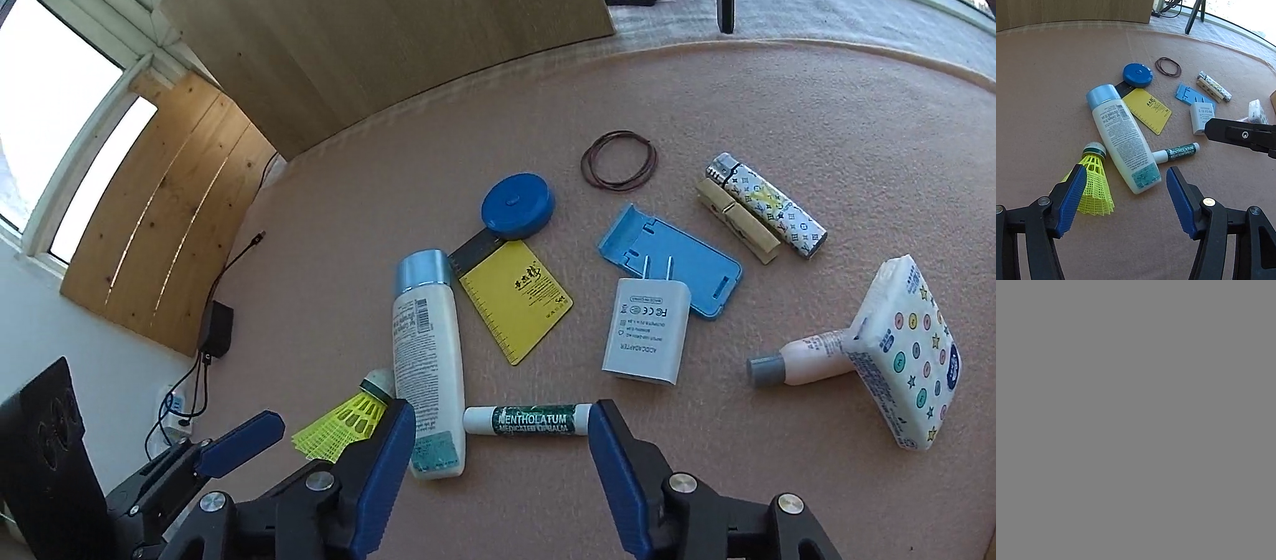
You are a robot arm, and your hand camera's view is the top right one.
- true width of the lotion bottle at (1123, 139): 4.6cm.
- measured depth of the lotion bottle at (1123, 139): 19.1cm.
